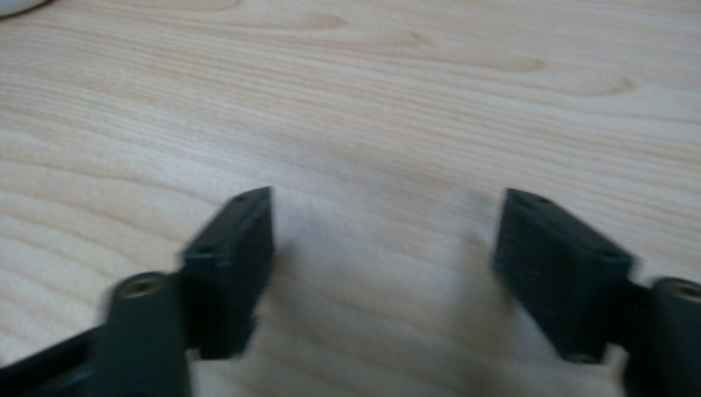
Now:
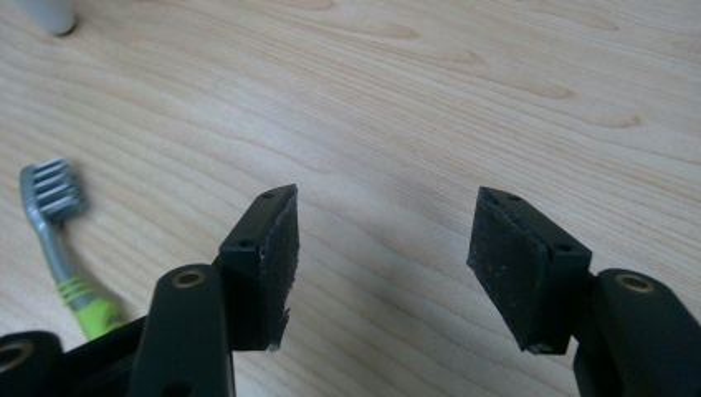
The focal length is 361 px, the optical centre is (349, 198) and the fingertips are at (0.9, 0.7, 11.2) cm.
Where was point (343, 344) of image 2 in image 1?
out of view
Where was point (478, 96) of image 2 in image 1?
[429, 82]
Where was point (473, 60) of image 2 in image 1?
[417, 41]
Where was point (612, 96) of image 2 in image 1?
[591, 60]
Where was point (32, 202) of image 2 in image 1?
out of view
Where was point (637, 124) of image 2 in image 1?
[629, 88]
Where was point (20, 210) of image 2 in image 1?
out of view
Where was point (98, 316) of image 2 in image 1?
out of view
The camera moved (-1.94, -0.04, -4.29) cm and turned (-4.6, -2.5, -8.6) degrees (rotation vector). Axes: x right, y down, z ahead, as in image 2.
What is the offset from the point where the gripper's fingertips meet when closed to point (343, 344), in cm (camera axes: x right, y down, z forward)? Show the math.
In image 1: out of view, so can't triangulate
Estimated depth: about 13.0 cm
Right of the camera = (x - centre x) * depth / focal length = (343 - 349) * 13.0 / 361 = -0.2 cm
Down from the camera = (y - centre y) * depth / focal length = (344 - 198) * 13.0 / 361 = 5.3 cm
From the fingertips = (right, down, depth) - fingertips = (-0.2, 5.3, 13.0) - (0.9, 0.7, 11.2) = (-1.1, 4.6, 1.8) cm
Would the fingertips close on that exact spot? no
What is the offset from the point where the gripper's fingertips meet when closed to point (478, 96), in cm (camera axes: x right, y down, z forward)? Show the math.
In image 1: (429, 82)
Lens distortion: small
Without the rotation = (429, 82) rotated by (4.6, 2.5, 8.6) degrees = (468, 63)
Parallax in y = 63 - 96 = -33 px
Pixels from centre = 63 - 198 = -135 px
Depth = (focal length * move down - pixels from centre * move ahead) / parallax = (361 * (-0.04) - (-135) * (-4.29)) / (-33) = (-14.44 - 579.15) / (-33) = -593.59 / (-33) = 18.0 cm
Right of the camera = (x - centre x) * depth / focal length = (478 - 349) * 18.0 / 361 = 6.4 cm
Down from the camera = (y - centre y) * depth / focal length = (96 - 198) * 18.0 / 361 = -5.1 cm
From the fingertips = (right, down, depth) - fingertips = (6.4, -5.1, 18.0) - (0.9, 0.7, 11.2) = (5.5, -5.8, 6.8) cm
Would the fingertips close on that exact spot? no
